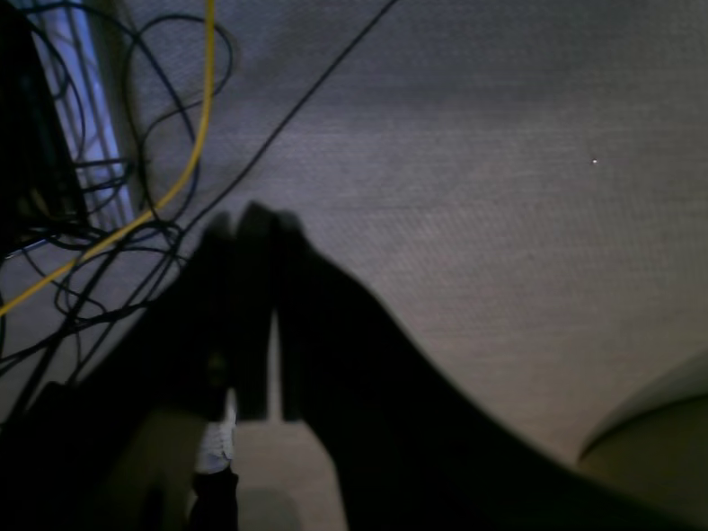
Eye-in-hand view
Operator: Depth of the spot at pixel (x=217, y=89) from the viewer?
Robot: About 59.1 cm.
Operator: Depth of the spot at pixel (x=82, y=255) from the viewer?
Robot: About 68.3 cm.
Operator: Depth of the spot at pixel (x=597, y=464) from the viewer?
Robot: About 123.4 cm.
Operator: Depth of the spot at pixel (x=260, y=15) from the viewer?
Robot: About 55.2 cm.
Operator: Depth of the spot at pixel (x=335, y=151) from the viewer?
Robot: About 68.7 cm.
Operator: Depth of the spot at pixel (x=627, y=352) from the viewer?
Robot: About 116.0 cm.
